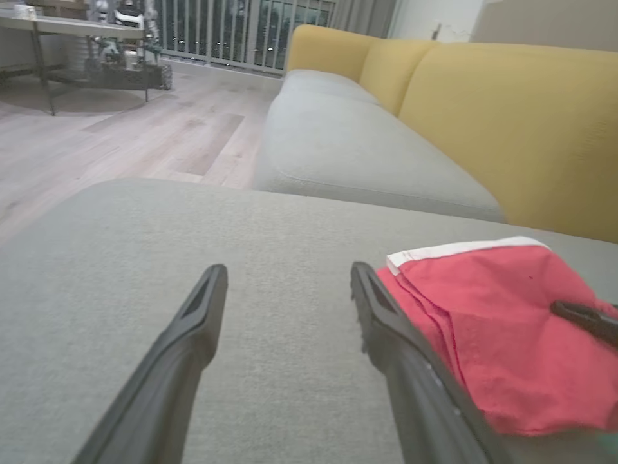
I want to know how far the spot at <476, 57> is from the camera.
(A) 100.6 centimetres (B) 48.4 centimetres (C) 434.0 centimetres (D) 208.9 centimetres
A
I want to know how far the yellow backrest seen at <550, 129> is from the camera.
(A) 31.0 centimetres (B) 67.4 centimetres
B
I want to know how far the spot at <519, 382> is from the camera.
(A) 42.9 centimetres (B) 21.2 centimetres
B
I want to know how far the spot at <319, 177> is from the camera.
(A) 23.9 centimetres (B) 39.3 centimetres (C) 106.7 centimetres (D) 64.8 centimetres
D
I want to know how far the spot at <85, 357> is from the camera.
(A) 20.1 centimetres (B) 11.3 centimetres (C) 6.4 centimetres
A
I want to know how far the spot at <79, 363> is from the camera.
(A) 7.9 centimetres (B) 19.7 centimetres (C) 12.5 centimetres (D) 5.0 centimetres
B
